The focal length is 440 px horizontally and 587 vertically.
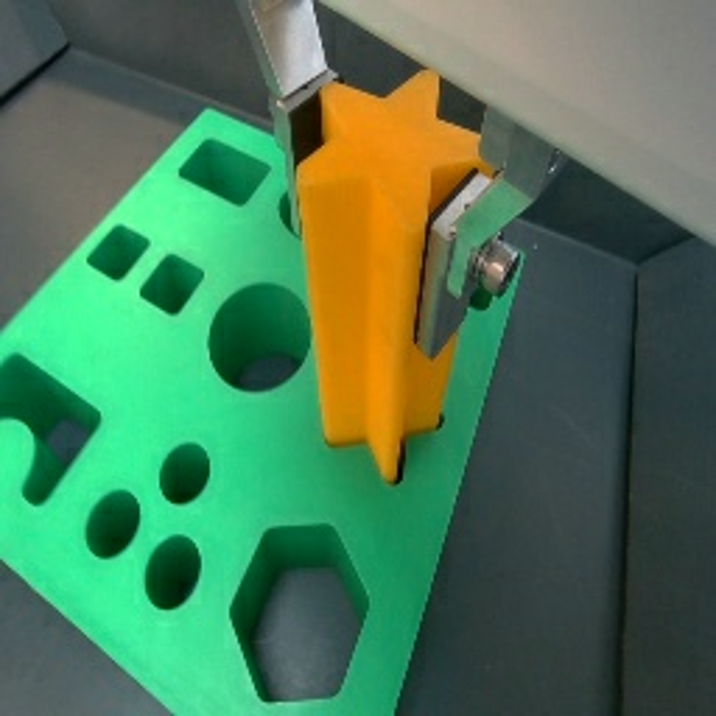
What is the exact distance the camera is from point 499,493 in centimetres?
24.8

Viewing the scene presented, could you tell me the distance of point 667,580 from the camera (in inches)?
8.20

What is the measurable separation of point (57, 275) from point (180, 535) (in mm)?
140

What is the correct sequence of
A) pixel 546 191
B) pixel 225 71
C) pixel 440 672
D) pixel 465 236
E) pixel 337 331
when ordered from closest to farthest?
pixel 465 236 < pixel 337 331 < pixel 440 672 < pixel 546 191 < pixel 225 71

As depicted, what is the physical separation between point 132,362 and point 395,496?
0.455ft

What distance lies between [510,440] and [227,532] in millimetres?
169

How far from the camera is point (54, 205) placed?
33.4cm

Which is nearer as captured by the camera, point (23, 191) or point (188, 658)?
point (188, 658)

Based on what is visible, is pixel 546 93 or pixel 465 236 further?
pixel 465 236

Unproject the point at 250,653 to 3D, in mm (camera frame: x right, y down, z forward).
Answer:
(-44, 98, 192)

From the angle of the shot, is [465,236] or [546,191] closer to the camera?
[465,236]

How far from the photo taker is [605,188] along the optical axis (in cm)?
30.8

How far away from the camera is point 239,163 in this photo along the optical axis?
29.6cm

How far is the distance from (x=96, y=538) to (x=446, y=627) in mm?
166

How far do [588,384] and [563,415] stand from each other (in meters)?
0.028

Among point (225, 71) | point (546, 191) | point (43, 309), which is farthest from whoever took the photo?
point (225, 71)

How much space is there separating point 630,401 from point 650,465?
0.150 feet

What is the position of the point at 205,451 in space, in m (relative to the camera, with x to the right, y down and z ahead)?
(-0.066, 0.032, 0.199)

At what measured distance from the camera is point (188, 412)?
8.15 inches

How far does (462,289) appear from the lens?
0.111 m

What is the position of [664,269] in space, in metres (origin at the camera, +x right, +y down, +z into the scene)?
(0.218, -0.046, 0.300)

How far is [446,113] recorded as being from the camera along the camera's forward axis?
32.4 centimetres

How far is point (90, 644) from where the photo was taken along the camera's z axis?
208mm
